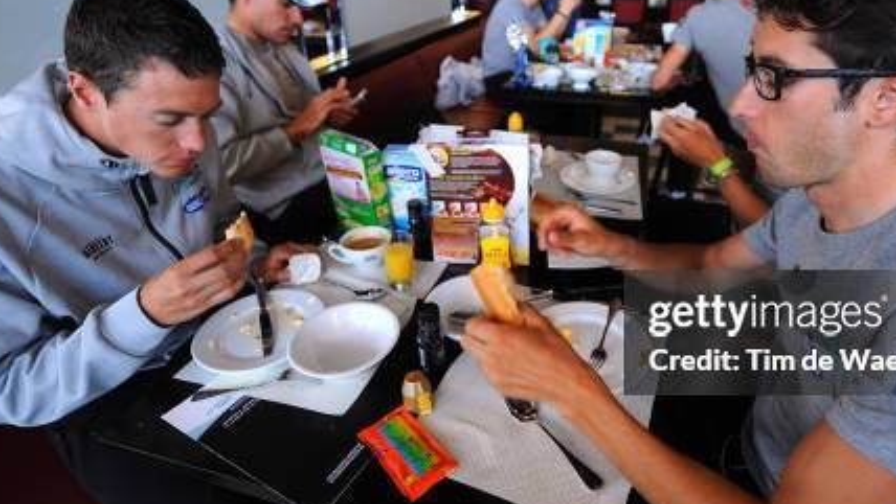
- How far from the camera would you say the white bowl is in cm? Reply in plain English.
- Roughly 89.3 cm from the viewpoint.
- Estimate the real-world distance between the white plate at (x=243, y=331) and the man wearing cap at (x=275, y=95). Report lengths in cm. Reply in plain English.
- Just about 90.5 cm.
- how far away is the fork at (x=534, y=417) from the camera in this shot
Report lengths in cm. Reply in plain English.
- The depth is 78.3 cm.
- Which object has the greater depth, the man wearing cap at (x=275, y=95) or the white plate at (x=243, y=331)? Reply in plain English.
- The man wearing cap is further.
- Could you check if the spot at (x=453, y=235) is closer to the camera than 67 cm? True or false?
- false
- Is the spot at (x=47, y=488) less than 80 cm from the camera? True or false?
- false
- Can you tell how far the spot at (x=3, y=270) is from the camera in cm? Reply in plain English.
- The camera is 86.4 cm from the spot at (x=3, y=270).
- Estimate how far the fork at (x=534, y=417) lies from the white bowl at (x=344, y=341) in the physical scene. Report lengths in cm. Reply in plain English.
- The distance is about 29.2 cm.
